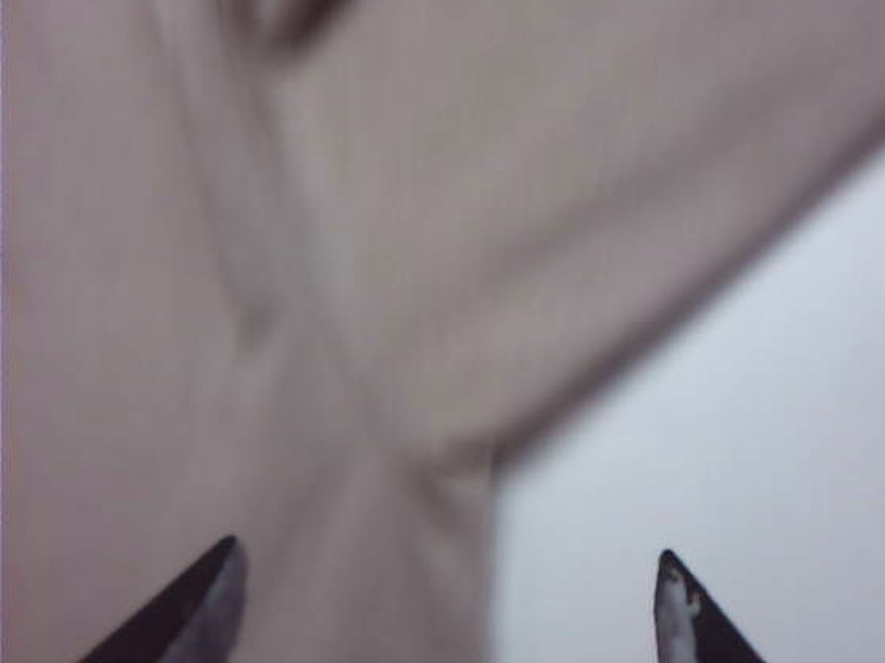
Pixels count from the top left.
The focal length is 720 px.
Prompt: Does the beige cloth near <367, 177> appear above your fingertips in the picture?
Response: Yes.

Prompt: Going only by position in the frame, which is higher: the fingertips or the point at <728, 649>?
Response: In the frame, the fingertips appear higher than the point at <728, 649>.

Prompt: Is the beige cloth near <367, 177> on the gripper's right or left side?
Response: Left for the beige cloth near <367, 177>.

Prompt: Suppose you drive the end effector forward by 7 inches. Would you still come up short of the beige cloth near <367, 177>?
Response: No

